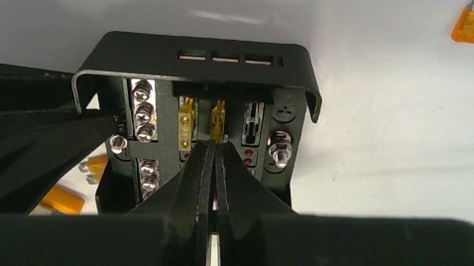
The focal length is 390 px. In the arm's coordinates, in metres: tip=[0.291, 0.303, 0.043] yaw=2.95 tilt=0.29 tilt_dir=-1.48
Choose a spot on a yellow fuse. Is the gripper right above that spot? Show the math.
Yellow fuse: at (186, 113)
Going straight down, the gripper lands at: (209, 133)
Gap right in the image ~ -0.008 m
Gap up in the image ~ 0.013 m
Image right, in the arm's axes = (cos(yaw), sin(yaw)) = (cos(2.95), sin(2.95)) = (-0.982, 0.190)
Image up, in the arm's axes = (-sin(yaw), cos(yaw)) = (-0.190, -0.982)
Move = gap right * image right + gap up * image up = -0.008 * (-0.982, 0.190) + 0.013 * (-0.190, -0.982) = (0.005, -0.014) m
Target = tip + move = (0.291, 0.303) + (0.005, -0.014) = (0.296, 0.289) m
Distance to move = sqrt(0.005**2 + (-0.014)**2) = 0.015 m
Lined up (within 0.02 m)? 0.015 < 0.02, so yes
